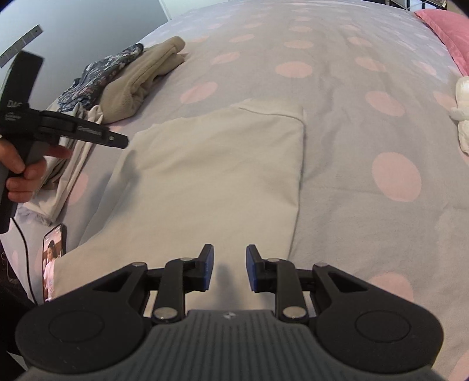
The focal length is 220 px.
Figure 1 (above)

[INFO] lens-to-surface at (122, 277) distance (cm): 8.0
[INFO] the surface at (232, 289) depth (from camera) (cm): 19.5
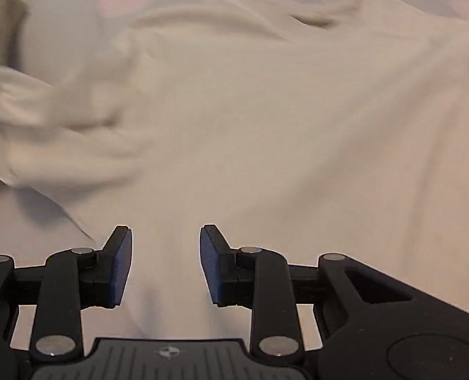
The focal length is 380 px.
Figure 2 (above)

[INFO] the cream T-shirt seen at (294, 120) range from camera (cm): 31.8
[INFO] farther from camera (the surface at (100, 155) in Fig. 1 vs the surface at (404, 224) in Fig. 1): surface at (100, 155) in Fig. 1
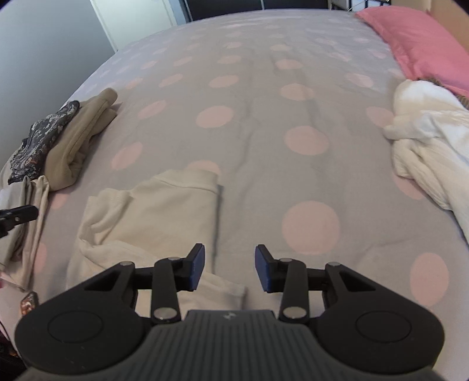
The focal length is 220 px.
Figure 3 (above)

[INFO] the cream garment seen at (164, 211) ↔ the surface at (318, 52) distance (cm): 62.1
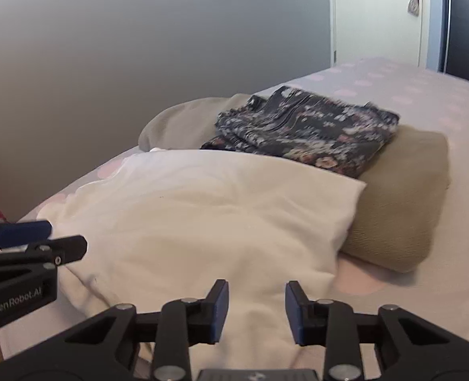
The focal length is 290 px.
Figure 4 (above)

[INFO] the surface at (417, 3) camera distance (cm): 160.7
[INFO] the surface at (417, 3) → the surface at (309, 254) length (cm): 239.5
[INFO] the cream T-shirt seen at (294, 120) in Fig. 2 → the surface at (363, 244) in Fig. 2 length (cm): 11.9
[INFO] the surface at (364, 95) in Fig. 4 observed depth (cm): 81.4
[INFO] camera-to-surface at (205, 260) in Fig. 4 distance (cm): 24.5
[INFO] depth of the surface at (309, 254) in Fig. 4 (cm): 25.3
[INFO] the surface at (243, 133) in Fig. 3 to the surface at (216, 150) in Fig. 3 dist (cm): 5.6
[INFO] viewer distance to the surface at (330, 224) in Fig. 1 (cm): 20.4
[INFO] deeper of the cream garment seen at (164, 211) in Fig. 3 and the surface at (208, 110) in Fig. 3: surface at (208, 110) in Fig. 3
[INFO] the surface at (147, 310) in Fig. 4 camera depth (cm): 20.1
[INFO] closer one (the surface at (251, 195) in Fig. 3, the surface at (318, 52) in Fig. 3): surface at (251, 195) in Fig. 3
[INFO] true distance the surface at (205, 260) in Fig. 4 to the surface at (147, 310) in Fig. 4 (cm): 6.7
